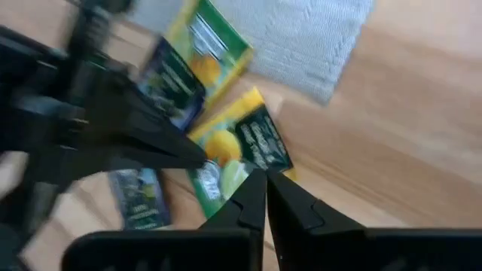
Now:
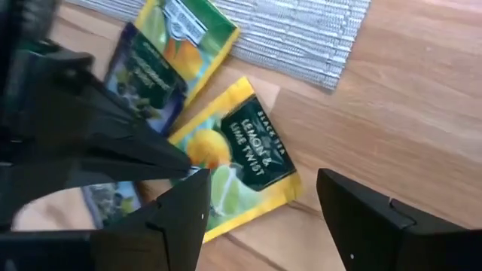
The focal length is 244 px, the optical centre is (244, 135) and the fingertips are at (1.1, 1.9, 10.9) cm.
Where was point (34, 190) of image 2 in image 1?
[82, 169]
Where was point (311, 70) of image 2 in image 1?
[310, 84]
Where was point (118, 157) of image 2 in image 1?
[148, 148]
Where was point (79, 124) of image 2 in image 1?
[120, 119]
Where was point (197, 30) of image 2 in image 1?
[218, 46]
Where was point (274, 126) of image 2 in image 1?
[278, 129]
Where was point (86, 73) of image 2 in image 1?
[128, 78]
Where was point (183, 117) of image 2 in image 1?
[202, 118]
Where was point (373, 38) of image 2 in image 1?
[360, 63]
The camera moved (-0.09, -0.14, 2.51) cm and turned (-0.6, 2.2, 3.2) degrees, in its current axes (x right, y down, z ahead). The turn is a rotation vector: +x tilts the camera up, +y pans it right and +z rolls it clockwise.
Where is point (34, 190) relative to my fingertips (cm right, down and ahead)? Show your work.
Match in image 1: (82, 169)
Lens distortion: small
Corrected for the turn = (82, 169) rotated by (0.6, -2.2, -3.2) degrees = (71, 177)
Disparity in x = 71 - 34 = 37 px
Pixels from centre = 71 - 244 = -173 px
Depth = (focal length * move right - pixels from centre * move ahead) / disparity = (244 * (-0.09) - (-173) * 2.51) / 37 = (-21.96 - (-434.23)) / 37 = 412.27 / 37 = 11.1 cm
Right of the camera = (x - centre x) * depth / focal length = (34 - 244) * 11.1 / 244 = -9.6 cm
Down from the camera = (y - centre y) * depth / focal length = (190 - 135) * 11.1 / 244 = 2.5 cm
From the fingertips = (right, down, depth) - fingertips = (-9.6, 2.5, 11.1) - (1.1, 1.9, 10.9) = (-10.7, 0.6, 0.2) cm
Would closing now pinch that exact spot? no
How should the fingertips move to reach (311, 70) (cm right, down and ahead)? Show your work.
Match in image 1: (310, 84)
Lens distortion: small
Corrected for the turn = (310, 84) rotated by (0.6, -2.2, -3.2) degrees = (297, 78)
Disparity in x = 297 - 311 = -14 px
Pixels from centre = 297 - 244 = 53 px
Depth = (focal length * move right - pixels from centre * move ahead) / disparity = (244 * (-0.09) - 53 * 2.51) / (-14) = (-21.96 - 133.03) / (-14) = -154.99 / (-14) = 11.1 cm
Right of the camera = (x - centre x) * depth / focal length = (311 - 244) * 11.1 / 244 = 3.0 cm
Down from the camera = (y - centre y) * depth / focal length = (70 - 135) * 11.1 / 244 = -3.0 cm
From the fingertips = (right, down, depth) - fingertips = (3.0, -3.0, 11.1) - (1.1, 1.9, 10.9) = (1.9, -4.9, 0.2) cm
Would closing now pinch that exact spot? no
